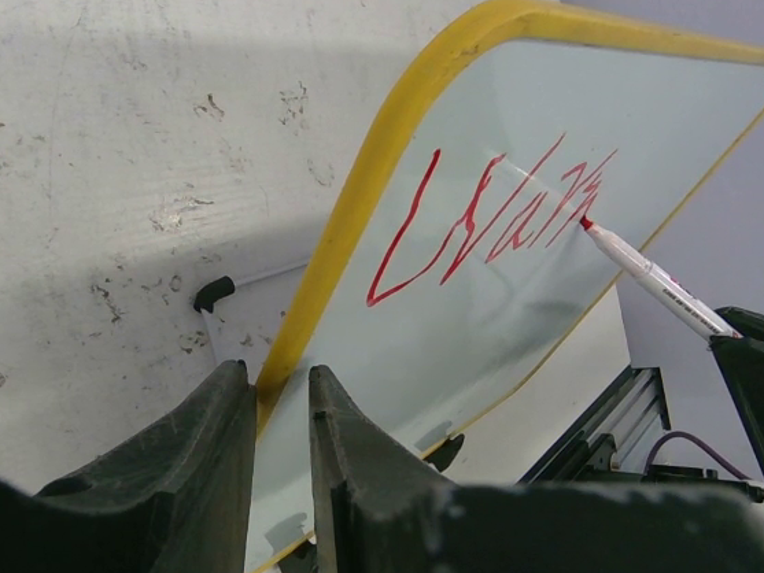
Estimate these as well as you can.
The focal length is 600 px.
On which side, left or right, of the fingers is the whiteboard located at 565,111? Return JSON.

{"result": "right"}

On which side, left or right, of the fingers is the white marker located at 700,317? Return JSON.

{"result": "right"}

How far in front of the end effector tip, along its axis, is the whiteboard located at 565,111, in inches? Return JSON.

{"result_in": 2.0}

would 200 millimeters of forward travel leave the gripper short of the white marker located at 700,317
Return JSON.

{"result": false}

